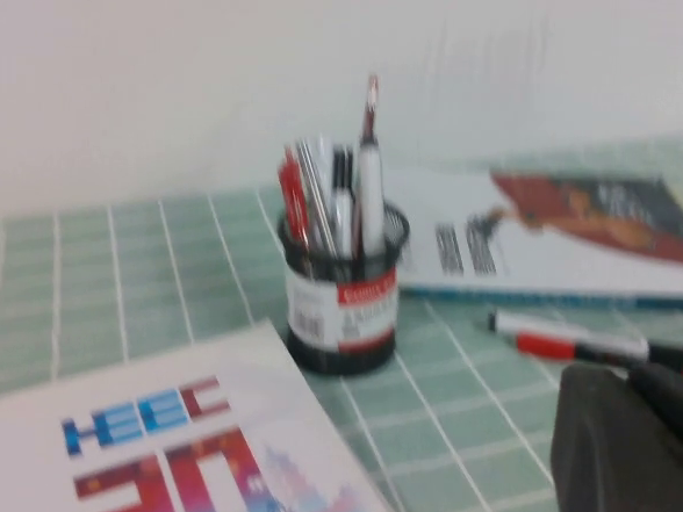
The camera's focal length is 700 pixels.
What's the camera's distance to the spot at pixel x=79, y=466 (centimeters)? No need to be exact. 42 cm
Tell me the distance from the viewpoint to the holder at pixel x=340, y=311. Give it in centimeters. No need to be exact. 48 cm
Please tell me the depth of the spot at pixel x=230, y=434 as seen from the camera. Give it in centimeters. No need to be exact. 44 cm
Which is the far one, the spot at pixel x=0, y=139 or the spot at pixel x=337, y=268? the spot at pixel x=0, y=139
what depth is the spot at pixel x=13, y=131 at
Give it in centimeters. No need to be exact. 66 cm
